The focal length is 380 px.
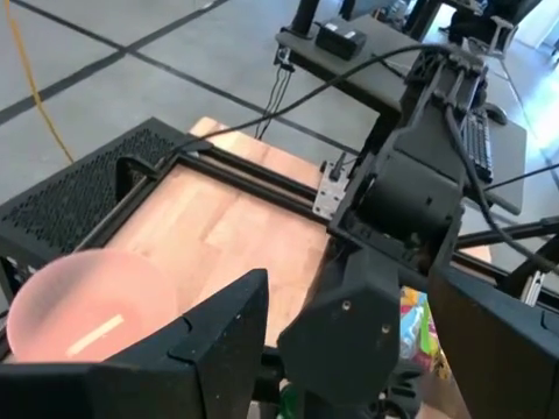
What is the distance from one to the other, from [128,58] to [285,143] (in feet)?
3.906

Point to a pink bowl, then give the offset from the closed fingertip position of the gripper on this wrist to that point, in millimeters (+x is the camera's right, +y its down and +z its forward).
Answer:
[87, 309], offset (-268, 110, 402)

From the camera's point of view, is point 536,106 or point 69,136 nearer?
point 69,136

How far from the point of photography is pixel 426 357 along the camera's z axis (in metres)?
0.488

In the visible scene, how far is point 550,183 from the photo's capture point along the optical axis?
121.44 inches

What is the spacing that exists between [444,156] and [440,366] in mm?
353

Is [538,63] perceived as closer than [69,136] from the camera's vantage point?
No

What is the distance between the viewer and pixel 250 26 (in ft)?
11.517

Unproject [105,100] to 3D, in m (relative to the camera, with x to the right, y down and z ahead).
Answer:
(-0.968, -0.609, 2.192)

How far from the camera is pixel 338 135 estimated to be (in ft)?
8.730

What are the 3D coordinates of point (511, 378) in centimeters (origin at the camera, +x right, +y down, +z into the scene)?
(4.3, 3.1, 6.5)

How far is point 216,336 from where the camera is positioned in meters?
0.067

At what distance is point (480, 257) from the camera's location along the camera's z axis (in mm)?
810

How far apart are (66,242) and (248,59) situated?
2.517m

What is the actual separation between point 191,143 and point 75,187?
0.400 metres

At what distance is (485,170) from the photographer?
91.1cm

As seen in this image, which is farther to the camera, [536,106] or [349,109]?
[536,106]

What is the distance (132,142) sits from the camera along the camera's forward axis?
1.156m
